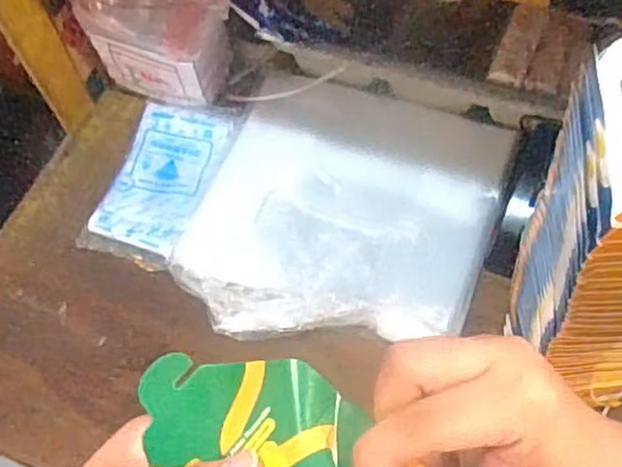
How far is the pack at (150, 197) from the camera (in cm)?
78.2
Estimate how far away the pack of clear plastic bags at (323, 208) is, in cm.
75.6
